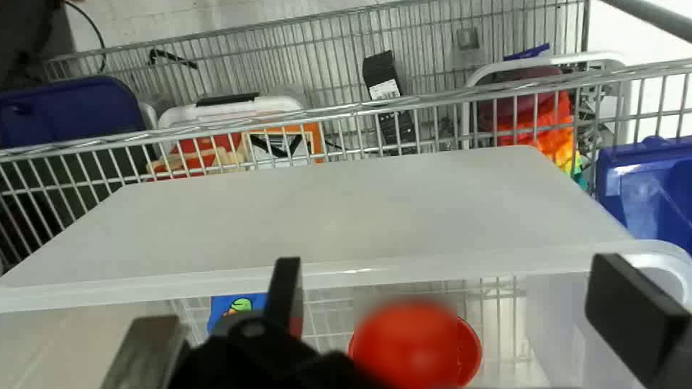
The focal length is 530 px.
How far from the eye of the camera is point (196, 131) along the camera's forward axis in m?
0.615

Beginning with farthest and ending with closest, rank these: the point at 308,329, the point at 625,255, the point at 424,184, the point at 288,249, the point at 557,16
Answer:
1. the point at 557,16
2. the point at 308,329
3. the point at 424,184
4. the point at 288,249
5. the point at 625,255

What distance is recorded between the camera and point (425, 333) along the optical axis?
64.2cm

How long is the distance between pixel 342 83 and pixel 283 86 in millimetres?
147

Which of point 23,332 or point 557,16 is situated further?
point 557,16

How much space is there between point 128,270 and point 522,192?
0.320 meters

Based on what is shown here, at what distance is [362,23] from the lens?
1.238 m

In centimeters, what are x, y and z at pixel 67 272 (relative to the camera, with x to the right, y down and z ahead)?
(-21.1, 6.0, 40.2)

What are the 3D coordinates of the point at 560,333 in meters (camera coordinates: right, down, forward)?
(0.225, 0.146, 0.545)

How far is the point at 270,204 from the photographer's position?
49.4 cm

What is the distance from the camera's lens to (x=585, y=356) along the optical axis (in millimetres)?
482

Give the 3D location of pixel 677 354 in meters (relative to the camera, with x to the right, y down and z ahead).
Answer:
(0.062, 0.030, 0.096)

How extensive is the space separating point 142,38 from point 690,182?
48.26 inches

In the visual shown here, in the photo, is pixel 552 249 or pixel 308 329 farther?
pixel 308 329

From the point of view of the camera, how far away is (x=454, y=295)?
646 millimetres

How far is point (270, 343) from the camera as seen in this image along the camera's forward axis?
0.358 feet

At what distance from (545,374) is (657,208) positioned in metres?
0.254

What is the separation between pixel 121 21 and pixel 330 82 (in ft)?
1.717

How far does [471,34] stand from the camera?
1203mm

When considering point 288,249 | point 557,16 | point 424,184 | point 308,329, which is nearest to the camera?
point 288,249

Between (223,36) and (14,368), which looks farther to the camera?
(223,36)

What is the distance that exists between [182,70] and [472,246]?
114.7 cm

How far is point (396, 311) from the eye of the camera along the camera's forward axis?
0.647m
